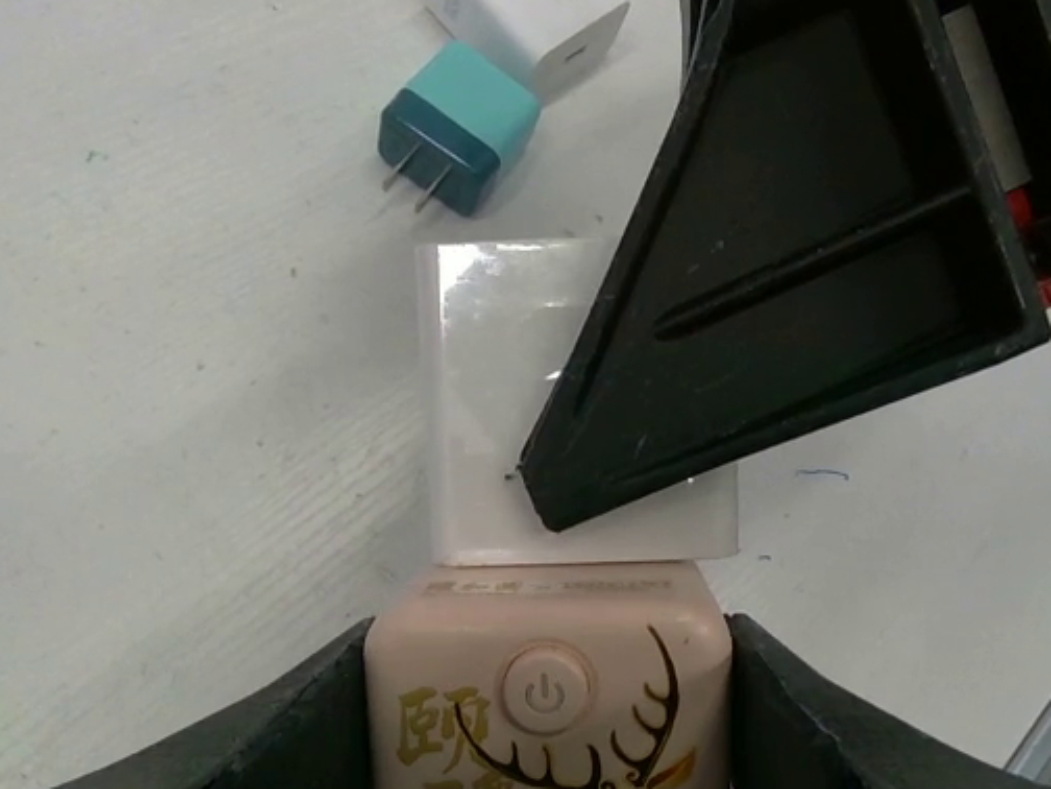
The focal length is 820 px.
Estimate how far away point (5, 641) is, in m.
0.223
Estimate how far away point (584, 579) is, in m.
0.139
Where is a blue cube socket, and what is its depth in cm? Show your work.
Position in the image: (457, 126)
Edges: (415, 182), (498, 70)
Size in the image = sqrt((498 - 415)^2 + (182 - 70)^2) = 139 px
Actual size ≈ 4.9 cm
Depth = focal length * actual size / size in the image = 820 * 4.9 / 139 = 28.9 cm
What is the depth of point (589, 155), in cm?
32.2
